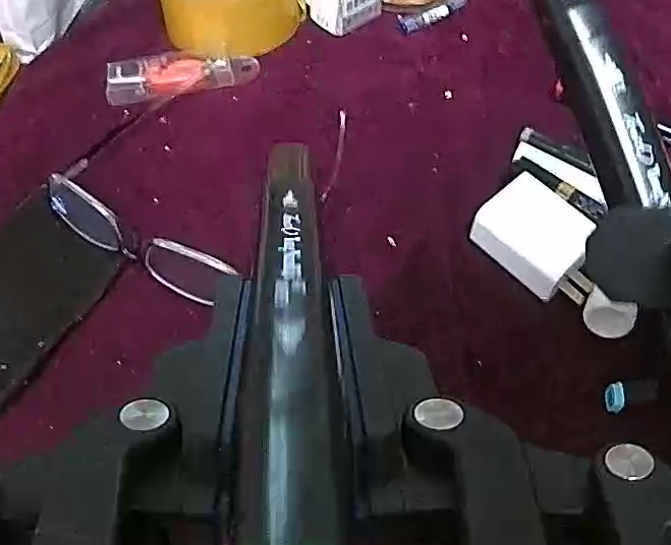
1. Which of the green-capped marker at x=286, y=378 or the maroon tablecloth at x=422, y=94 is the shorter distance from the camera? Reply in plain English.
From the camera's viewpoint, the closer of the green-capped marker at x=286, y=378 and the maroon tablecloth at x=422, y=94 is the green-capped marker.
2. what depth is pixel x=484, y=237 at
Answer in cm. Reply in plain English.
The camera's distance to pixel x=484, y=237 comes out to 32.7 centimetres.
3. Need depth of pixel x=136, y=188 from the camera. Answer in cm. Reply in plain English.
The camera is separated from pixel x=136, y=188 by 35.8 centimetres.
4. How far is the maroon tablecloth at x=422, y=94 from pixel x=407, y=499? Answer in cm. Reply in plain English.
Between the maroon tablecloth at x=422, y=94 and pixel x=407, y=499, the distance is 36.4 centimetres.
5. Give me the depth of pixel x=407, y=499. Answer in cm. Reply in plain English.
The distance from the camera to pixel x=407, y=499 is 7.7 centimetres.
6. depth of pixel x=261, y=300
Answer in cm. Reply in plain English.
By my estimate, pixel x=261, y=300 is 10.6 centimetres from the camera.
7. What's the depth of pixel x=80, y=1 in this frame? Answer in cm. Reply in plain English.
Measured from the camera, pixel x=80, y=1 is 95.7 centimetres away.
